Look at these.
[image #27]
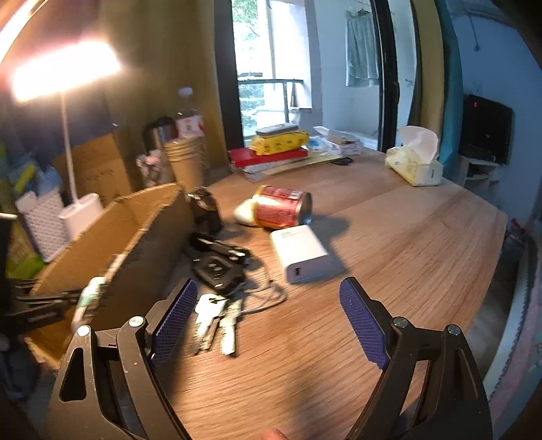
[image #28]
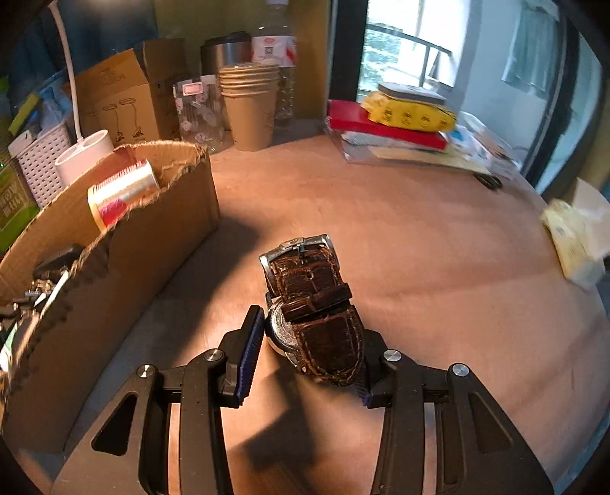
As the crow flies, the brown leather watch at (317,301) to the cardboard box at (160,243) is four inches.
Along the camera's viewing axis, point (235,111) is nine inches out.
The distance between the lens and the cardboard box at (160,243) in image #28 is five inches.
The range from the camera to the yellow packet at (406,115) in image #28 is ten inches.
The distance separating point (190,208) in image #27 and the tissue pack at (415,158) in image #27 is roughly seventeen inches.
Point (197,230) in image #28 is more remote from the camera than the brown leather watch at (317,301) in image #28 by three inches.
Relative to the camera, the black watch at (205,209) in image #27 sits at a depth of ten inches.
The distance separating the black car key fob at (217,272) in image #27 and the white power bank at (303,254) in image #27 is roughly three inches.
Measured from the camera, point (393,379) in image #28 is three inches away.
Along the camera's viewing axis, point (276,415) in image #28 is four inches out.
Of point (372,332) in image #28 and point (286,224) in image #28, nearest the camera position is point (372,332) in image #28.
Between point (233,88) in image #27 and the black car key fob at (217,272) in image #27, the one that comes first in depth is the black car key fob at (217,272) in image #27.
